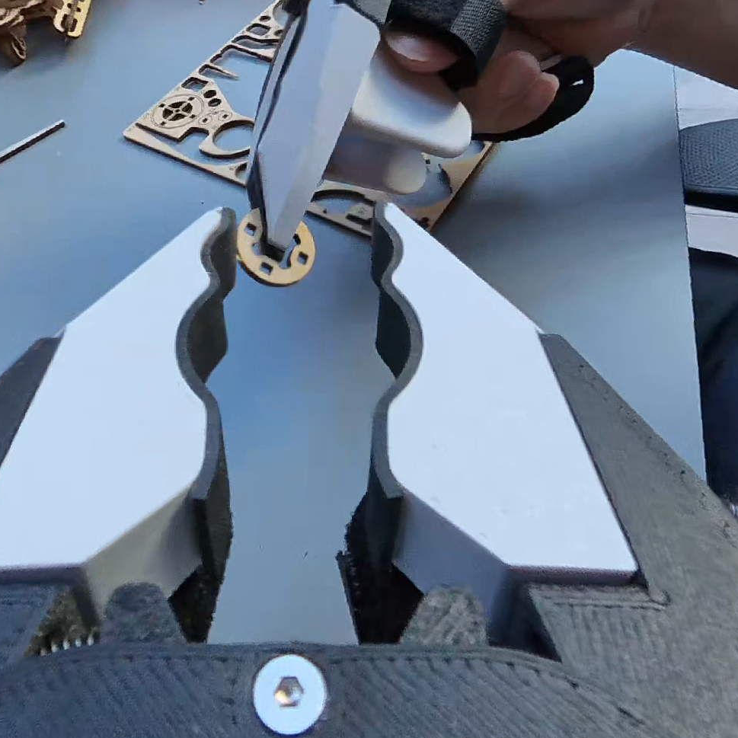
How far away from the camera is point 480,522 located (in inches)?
2.87

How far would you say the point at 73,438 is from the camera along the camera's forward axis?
0.077 meters

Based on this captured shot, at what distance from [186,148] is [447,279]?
24.5 centimetres

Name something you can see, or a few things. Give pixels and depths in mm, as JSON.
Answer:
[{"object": "wooden disc", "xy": [276, 250], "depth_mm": 152}]

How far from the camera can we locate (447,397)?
86 millimetres

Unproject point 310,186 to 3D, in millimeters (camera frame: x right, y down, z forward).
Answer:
(-15, -48, 150)

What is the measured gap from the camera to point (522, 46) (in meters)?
0.211

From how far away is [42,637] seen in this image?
0.200ft

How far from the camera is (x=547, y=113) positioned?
0.220 metres

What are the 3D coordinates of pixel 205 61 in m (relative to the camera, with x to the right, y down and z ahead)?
(-0.099, -0.186, 0.332)

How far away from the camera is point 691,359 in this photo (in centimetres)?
22.5

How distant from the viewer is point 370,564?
0.196 meters
